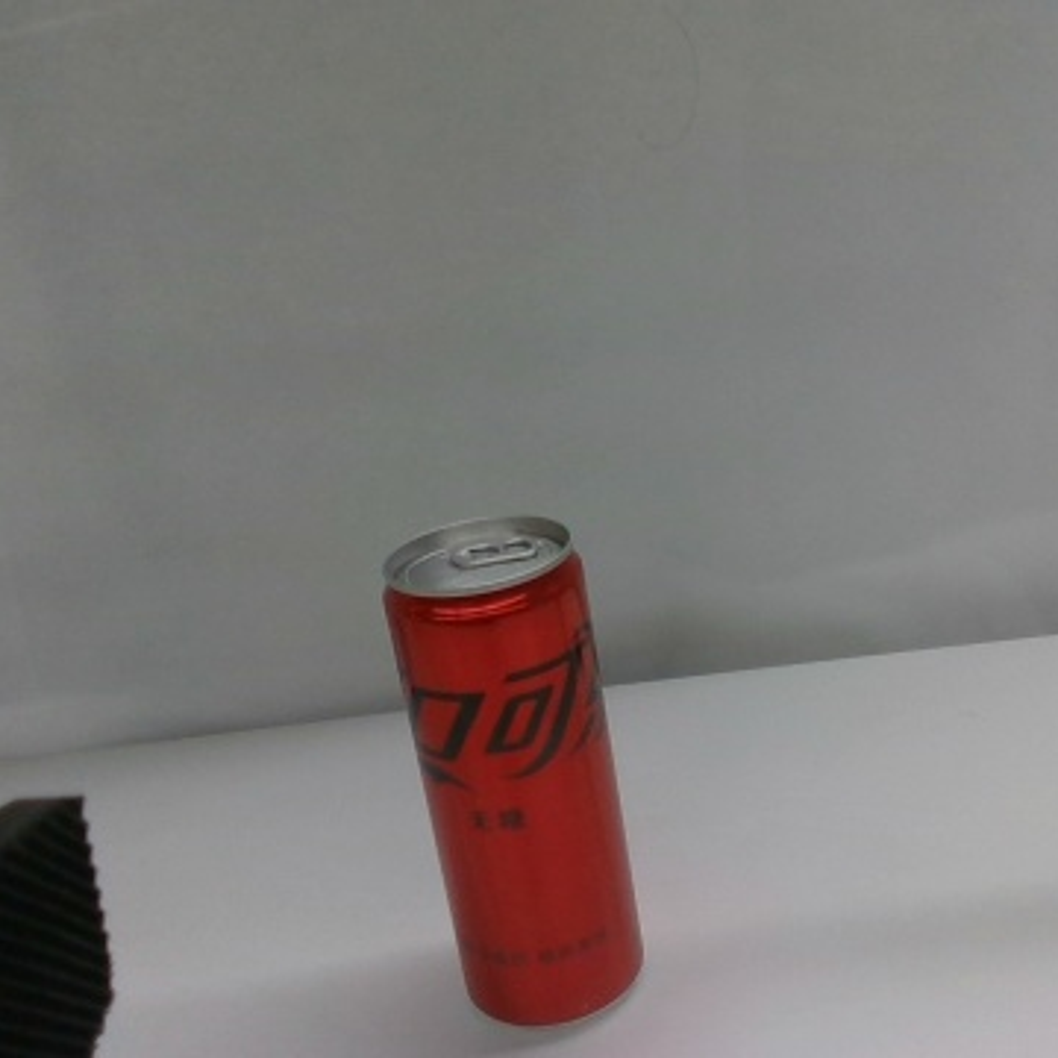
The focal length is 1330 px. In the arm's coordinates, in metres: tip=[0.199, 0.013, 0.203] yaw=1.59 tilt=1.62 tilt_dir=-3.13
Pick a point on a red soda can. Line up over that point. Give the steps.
Red soda can: pixel (515, 783)
Where the gripper would land: below the image
Offset right in the image ≈ -0.043 m
Offset up in the image ≈ 0.221 m
Image right, in the arm's axes = (cos(yaw), sin(yaw)) = (cos(1.59), sin(1.59)) = (-0.019, 1.000)
Image up, in the arm's axes = (-sin(yaw), cos(yaw)) = (-1.000, -0.019)
Move = offset right × image right + offset up × image up = -0.043 × (-0.019, 1.000) + 0.221 × (-1.000, -0.019) = (-0.220, -0.047) m
Goal = tip + move = (0.199, 0.013) + (-0.220, -0.047) = (-0.021, -0.034) m
Distance to move = √((-0.220)² + (-0.047)²) = 0.225 m
Lined up before the move (within 0.02 m)? 0.225 ≥ 0.02, so no
